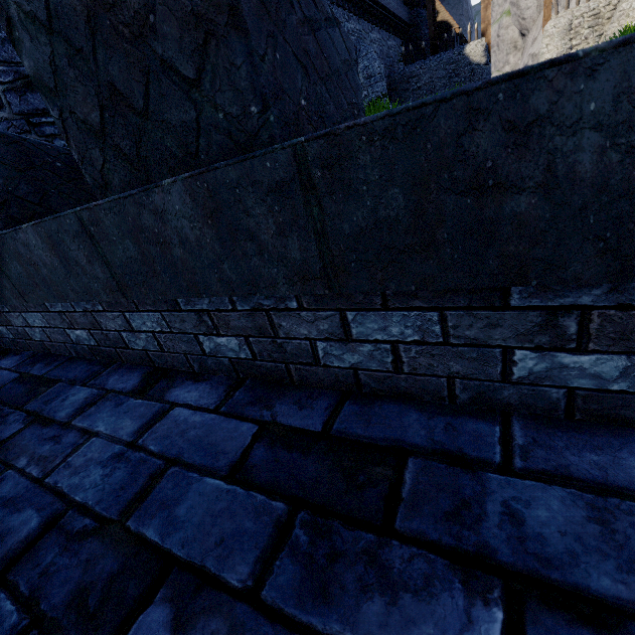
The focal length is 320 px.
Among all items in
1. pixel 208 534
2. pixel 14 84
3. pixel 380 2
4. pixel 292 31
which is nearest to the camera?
pixel 208 534

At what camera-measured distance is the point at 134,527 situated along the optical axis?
1.17 meters

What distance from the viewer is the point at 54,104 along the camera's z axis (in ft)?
5.60

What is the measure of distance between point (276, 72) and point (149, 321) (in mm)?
1459

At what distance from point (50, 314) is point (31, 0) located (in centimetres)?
191

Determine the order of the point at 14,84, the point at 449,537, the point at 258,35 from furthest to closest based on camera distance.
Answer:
the point at 14,84, the point at 258,35, the point at 449,537

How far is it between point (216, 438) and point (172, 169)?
1317mm

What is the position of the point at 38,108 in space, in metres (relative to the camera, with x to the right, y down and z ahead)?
(-3.96, -2.98, 4.61)

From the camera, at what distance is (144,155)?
1633 mm

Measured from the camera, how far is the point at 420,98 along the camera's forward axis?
28.1 metres

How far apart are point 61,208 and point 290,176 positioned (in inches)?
131

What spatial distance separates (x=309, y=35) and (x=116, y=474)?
86.9 inches

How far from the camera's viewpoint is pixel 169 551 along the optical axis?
3.52 feet

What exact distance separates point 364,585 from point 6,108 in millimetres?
6501

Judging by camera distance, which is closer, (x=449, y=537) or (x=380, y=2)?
(x=449, y=537)

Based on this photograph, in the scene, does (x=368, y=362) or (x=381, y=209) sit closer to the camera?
(x=381, y=209)

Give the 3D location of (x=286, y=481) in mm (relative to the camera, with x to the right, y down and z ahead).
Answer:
(-116, 607, 1190)

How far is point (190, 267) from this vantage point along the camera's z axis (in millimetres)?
1508

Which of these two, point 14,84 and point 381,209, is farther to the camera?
point 14,84

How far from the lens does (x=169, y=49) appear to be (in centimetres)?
130

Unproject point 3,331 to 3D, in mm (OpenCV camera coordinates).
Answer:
(-3116, 140, 3209)

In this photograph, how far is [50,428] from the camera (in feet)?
6.30

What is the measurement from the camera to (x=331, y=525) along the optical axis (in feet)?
3.26
